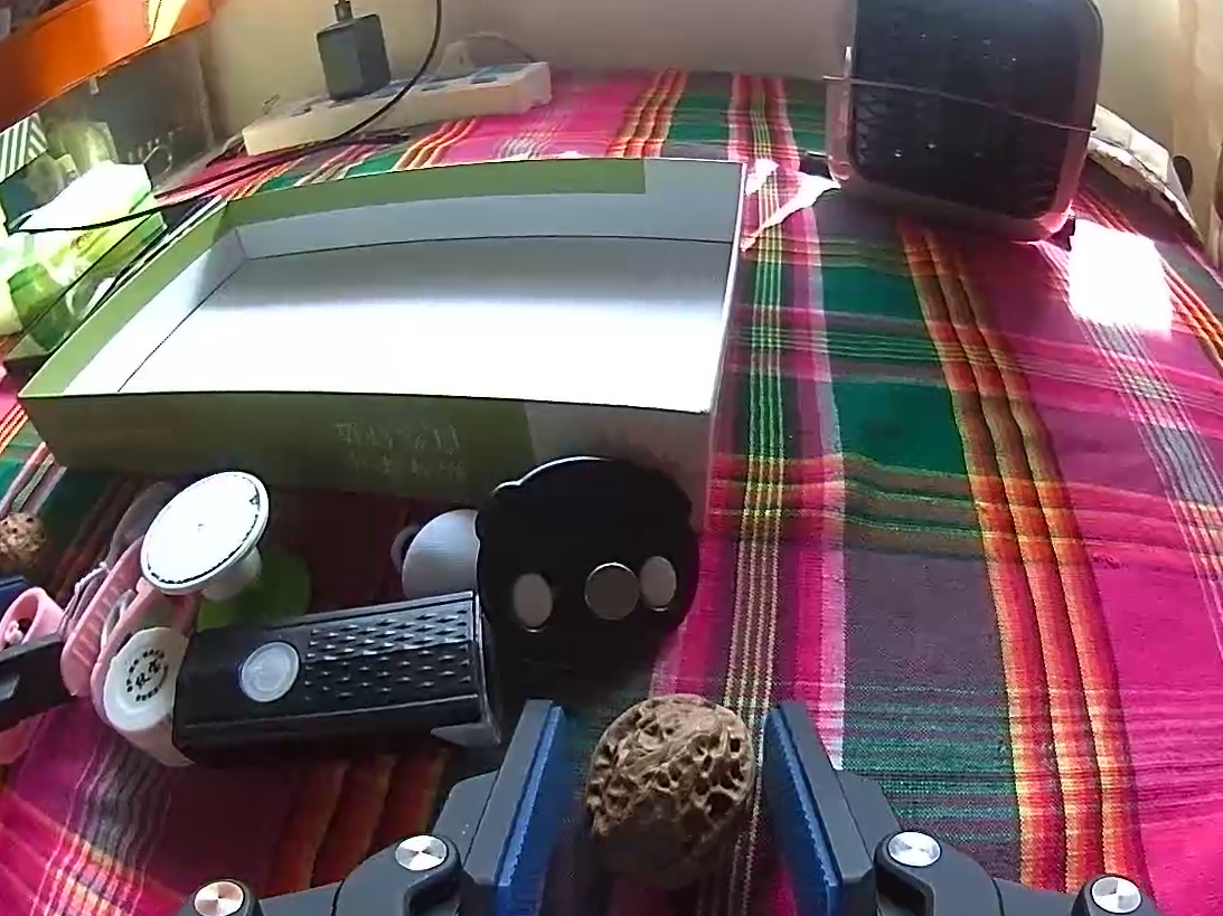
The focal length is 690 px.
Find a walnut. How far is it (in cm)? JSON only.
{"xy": [669, 786], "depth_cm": 10.1}
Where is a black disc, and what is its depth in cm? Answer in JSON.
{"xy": [591, 568], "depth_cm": 13.2}
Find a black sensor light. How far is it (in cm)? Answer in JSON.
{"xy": [351, 680], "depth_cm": 11.3}
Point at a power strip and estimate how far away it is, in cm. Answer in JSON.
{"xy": [415, 107], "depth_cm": 40.1}
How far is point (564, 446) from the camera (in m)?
0.144
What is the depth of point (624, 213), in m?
0.242
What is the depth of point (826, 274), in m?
0.239
